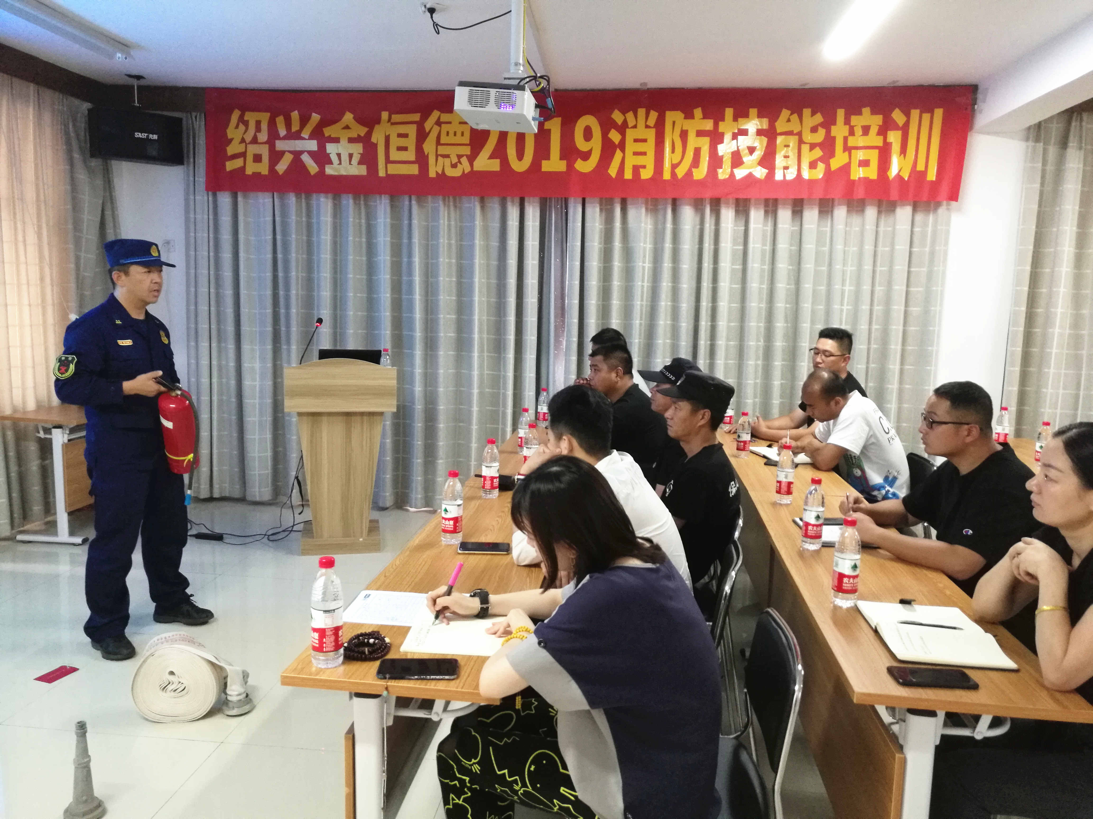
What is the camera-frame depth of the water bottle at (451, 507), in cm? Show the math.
Edges: (451, 470), (451, 544)
Physical size parallel to the image plane ≈ 23.8 cm
Size in the image = 544 − 470 = 74 px
Focal length ≈ 850 px
Distance = focal length × physical size ÷ size in the image = 850 × 23.8 ÷ 74 = 273.4 cm
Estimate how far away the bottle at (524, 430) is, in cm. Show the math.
Edges: (528, 408), (517, 449)
Physical size parallel to the image plane ≈ 21.2 cm
Size in the image = √((528 − 517)² + (449 − 408)²) = 42 px
Distance = focal length × physical size ÷ size in the image = 850 × 21.2 ÷ 42 = 429.0 cm
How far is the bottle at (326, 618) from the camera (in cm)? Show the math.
Edges: (327, 555), (326, 667)
Physical size parallel to the image plane ≈ 23.4 cm
Size in the image = √((327 − 326)² + (667 − 555)²) = 112 px
Distance = focal length × physical size ÷ size in the image = 850 × 23.4 ÷ 112 = 177.6 cm
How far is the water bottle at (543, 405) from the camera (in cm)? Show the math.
Edges: (543, 387), (542, 427)
Physical size parallel to the image plane ≈ 24.1 cm
Size in the image = √((543 − 542)² + (427 − 387)²) = 40 px
Distance = focal length × physical size ÷ size in the image = 850 × 24.1 ÷ 40 = 512.1 cm
